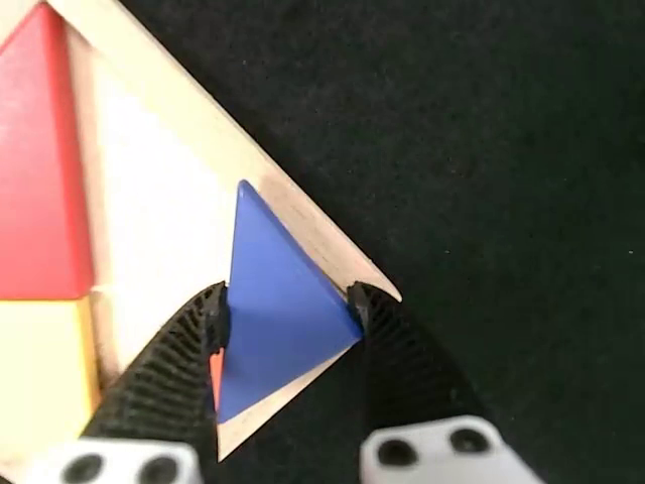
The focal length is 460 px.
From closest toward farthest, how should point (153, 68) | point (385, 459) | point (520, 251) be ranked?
point (385, 459) < point (153, 68) < point (520, 251)

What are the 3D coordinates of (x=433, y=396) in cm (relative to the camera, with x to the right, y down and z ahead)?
(2.3, 3.1, 8.8)

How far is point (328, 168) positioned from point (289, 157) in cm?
1.1

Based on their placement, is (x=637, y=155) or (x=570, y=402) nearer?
(x=637, y=155)

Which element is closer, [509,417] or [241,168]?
[241,168]

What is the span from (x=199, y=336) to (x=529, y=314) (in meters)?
0.10

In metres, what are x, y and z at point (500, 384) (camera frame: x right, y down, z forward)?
(0.061, 0.050, 0.154)

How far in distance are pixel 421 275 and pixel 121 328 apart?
0.299ft

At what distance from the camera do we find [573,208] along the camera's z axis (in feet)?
0.45

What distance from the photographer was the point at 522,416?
0.521 feet

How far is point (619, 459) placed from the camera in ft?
0.55

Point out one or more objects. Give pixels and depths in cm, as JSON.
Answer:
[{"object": "blue triangle", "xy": [273, 304], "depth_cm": 12.3}]

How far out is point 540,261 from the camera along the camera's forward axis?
0.14 metres

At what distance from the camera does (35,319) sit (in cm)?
12.6

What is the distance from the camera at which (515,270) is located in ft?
0.47

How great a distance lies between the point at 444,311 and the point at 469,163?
0.152 feet

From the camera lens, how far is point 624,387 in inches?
6.25

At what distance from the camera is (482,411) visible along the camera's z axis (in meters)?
0.09
